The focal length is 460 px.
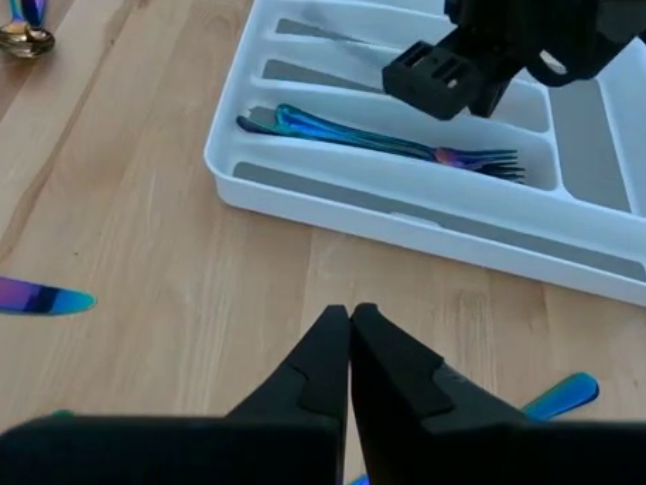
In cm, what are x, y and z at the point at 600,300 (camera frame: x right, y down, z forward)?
(22.3, 4.7, 37.6)

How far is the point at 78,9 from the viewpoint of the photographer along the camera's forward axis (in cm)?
38.1

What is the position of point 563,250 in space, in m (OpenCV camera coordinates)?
(0.195, 0.007, 0.380)

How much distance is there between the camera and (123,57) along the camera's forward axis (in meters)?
0.370

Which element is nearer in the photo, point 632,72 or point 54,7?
point 54,7

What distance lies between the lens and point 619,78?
0.483 m

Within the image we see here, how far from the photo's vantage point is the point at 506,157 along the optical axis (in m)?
0.387

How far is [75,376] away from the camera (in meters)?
0.253

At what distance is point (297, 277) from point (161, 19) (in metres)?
0.271

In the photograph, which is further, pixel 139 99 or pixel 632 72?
pixel 632 72

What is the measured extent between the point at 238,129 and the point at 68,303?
0.543 feet

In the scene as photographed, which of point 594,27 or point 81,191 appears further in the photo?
point 81,191

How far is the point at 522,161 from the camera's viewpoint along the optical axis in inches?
15.08

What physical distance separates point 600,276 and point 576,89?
0.249 meters

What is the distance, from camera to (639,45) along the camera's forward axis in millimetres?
472

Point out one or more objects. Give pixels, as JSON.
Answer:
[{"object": "forks", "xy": [403, 146]}]

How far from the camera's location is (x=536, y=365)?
0.334 m

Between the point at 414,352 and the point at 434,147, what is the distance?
33.4 cm
